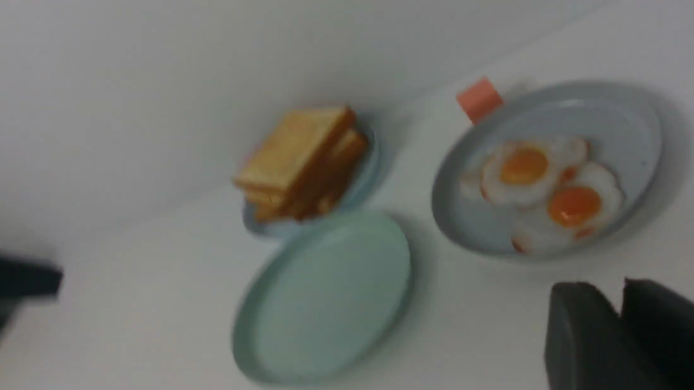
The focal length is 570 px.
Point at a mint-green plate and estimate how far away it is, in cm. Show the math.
Pixel: (323, 296)
Endpoints: (255, 380), (396, 222)
Apparent size = sqrt((396 - 255)^2 + (380 - 222)^2) = 212 px
True size ≈ 18.1 cm
Depth = focal length * true size / apparent size = 570 * 18.1 / 212 = 48.7 cm
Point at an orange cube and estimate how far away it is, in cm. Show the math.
Pixel: (479, 98)
Endpoints: (463, 111), (495, 90)
Apparent size = sqrt((495 - 463)^2 + (111 - 90)^2) = 38 px
True size ≈ 3.4 cm
Depth = focal length * true size / apparent size = 570 * 3.4 / 38 = 51.0 cm
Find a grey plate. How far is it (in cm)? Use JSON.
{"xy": [630, 132], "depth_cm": 44.5}
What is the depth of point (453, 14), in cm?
59.6
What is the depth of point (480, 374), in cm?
39.1
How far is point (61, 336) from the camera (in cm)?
78.2
